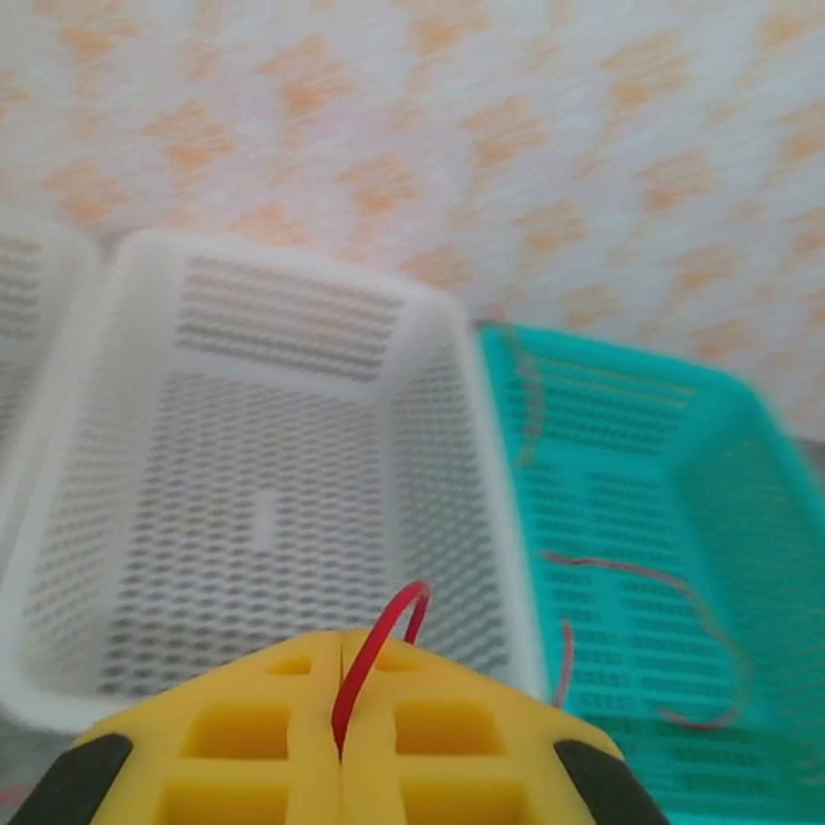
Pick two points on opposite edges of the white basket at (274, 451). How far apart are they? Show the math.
Real span: about 27.2 cm
Edges: (35, 488), (498, 450)
Apparent span = sqrt((498 - 35)^2 + (488 - 450)^2) = 465 px
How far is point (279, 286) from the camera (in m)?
0.519
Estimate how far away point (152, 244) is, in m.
0.482
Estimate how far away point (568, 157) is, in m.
0.491
